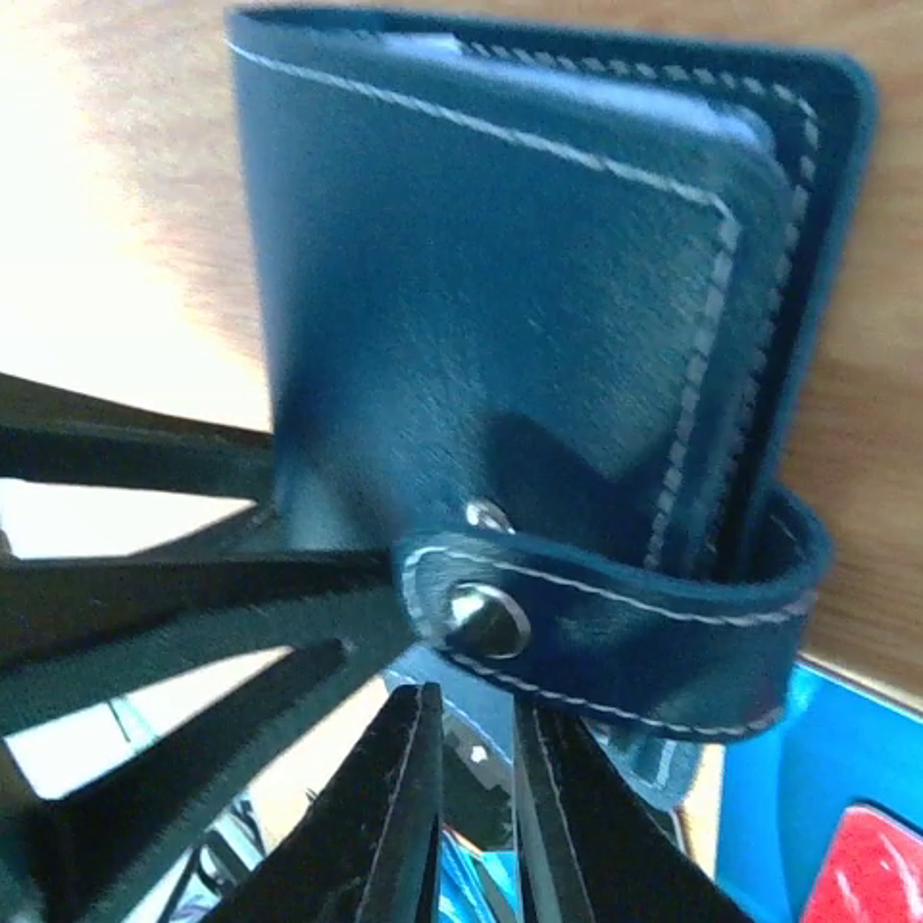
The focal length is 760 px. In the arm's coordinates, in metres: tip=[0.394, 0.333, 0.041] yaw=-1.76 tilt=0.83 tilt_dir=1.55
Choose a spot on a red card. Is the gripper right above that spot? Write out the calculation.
Red card: at (885, 875)
Spot straight below the gripper: (606, 623)
Error right in the image ~ 0.044 m
Error up in the image ~ -0.010 m
Image right, in the arm's axes = (cos(yaw), sin(yaw)) = (cos(-1.76), sin(-1.76)) = (-0.188, -0.982)
Image up, in the arm's axes = (-sin(yaw), cos(yaw)) = (0.982, -0.188)
Move = error right * image right + error up * image up = 0.044 * (-0.188, -0.982) + (-0.010) * (0.982, -0.188) = (-0.018, -0.041) m
Target = tip + move = (0.394, 0.333) + (-0.018, -0.041) = (0.376, 0.292) m
Length of the move = sqrt((-0.018)**2 + (-0.041)**2) = 0.045 m
Lined up (within 0.02 m)? 0.045 >= 0.02, so no
